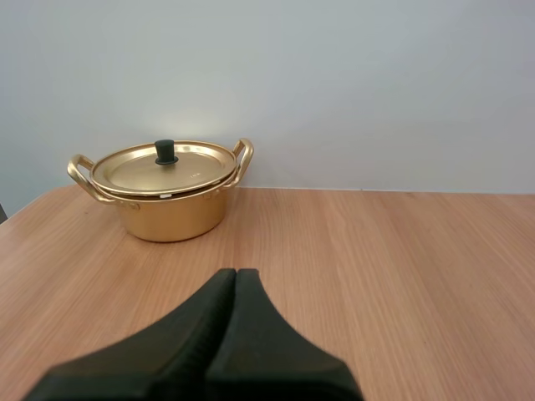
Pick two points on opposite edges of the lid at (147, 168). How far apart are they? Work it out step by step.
Real size ≈ 16.7 cm
Endpoints: (91, 174), (235, 160)
Size in pixels = √((235 − 91)² + (174 − 160)²) = 145 px
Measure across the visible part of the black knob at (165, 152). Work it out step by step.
Real size ≈ 3.0 cm
Endpoints: (165, 139), (166, 163)
Size in pixels = √((166 − 165)² + (163 − 139)²) = 24 px
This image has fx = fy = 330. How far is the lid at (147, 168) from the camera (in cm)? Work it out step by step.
Distance = focal length × real size ÷ size in pixels = 330 × 16.7 ÷ 145 = 38.0 cm
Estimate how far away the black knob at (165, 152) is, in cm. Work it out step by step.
Distance = focal length × real size ÷ size in pixels = 330 × 3.0 ÷ 24 = 41.2 cm
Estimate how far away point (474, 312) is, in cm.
29.2
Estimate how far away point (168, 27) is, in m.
0.400
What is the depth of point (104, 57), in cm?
42.1
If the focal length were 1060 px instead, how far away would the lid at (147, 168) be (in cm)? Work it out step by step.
Distance = focal length × real size ÷ size in pixels = 1060 × 16.7 ÷ 145 = 122.1 cm
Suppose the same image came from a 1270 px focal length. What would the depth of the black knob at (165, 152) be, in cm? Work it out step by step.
Distance = focal length × real size ÷ size in pixels = 1270 × 3.0 ÷ 24 = 158.8 cm
